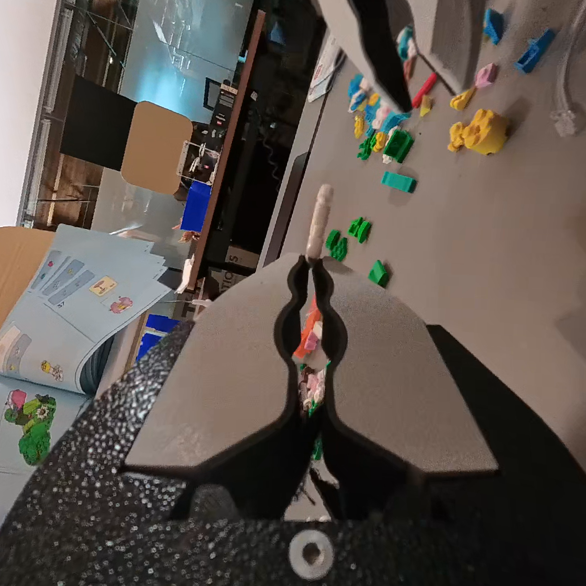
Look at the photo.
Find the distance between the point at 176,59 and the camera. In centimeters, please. 358.8 centimeters
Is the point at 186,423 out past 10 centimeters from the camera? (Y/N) N
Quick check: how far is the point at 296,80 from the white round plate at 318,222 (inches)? 173.4 inches
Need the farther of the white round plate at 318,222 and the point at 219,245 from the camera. the point at 219,245
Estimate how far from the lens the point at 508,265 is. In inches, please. 5.4 inches
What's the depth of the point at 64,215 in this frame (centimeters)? 398.4 centimeters
